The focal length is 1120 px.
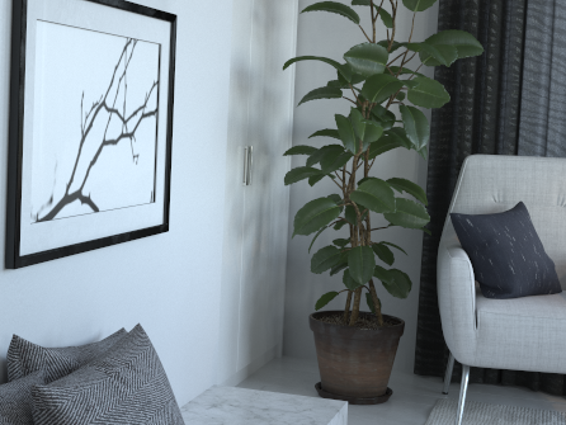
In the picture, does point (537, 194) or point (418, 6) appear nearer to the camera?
point (418, 6)

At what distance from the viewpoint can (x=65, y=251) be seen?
215 centimetres

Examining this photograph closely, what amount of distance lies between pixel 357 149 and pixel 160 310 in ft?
3.30

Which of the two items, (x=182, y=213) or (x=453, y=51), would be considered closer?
(x=182, y=213)

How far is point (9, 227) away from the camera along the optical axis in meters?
1.95

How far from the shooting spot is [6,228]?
6.40 feet

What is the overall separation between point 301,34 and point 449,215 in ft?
3.56

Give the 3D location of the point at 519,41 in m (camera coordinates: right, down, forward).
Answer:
(0.81, -0.59, 3.99)

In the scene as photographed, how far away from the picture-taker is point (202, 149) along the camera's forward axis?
2986mm

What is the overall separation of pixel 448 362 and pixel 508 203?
572 millimetres

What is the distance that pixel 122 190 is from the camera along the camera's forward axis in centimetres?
242

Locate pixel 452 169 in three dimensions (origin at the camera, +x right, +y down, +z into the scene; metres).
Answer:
(0.60, -0.16, 4.11)

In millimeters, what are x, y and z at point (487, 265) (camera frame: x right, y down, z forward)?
(625, 163, 3553)

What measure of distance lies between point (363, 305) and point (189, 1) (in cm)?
183

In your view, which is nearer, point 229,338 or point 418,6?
point 418,6

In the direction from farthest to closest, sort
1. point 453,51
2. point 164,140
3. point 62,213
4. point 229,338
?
1. point 229,338
2. point 453,51
3. point 164,140
4. point 62,213

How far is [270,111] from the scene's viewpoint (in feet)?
13.2

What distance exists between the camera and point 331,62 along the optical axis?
11.5ft

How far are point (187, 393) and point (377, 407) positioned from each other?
2.98 feet

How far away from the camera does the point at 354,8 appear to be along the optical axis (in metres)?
4.25

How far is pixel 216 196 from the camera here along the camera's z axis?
3131mm

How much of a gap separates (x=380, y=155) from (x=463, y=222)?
0.76 m

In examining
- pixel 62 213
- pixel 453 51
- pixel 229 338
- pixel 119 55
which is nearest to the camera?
pixel 62 213
